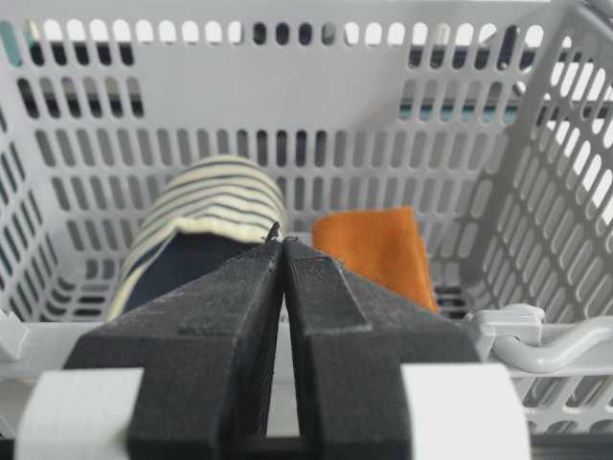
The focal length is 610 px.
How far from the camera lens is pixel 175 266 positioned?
398 millimetres

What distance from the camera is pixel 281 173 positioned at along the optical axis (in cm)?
50.3

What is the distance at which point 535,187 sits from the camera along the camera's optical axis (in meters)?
0.462

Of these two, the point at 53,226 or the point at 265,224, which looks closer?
the point at 265,224

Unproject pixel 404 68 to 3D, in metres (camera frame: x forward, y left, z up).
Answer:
(0.446, -0.080, 0.115)

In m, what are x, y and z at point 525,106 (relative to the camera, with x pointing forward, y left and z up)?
(0.472, -0.179, 0.092)

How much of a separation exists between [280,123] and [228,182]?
6.7 centimetres

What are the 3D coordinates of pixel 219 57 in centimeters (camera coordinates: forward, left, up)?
(44.2, 5.5, 12.2)

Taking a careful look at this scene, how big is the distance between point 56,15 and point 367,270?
0.894ft

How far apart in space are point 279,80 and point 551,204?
0.218m

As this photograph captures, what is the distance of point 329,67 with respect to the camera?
44.7cm

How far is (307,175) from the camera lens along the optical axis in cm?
50.4

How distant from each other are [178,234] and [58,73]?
15.9cm

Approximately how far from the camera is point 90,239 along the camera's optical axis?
56.8 centimetres

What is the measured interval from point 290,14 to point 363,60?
0.066 metres

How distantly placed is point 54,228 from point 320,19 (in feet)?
0.967

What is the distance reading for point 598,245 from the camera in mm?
377

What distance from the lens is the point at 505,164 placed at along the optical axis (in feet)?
1.655

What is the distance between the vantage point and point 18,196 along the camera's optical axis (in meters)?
0.467

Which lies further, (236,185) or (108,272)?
(108,272)
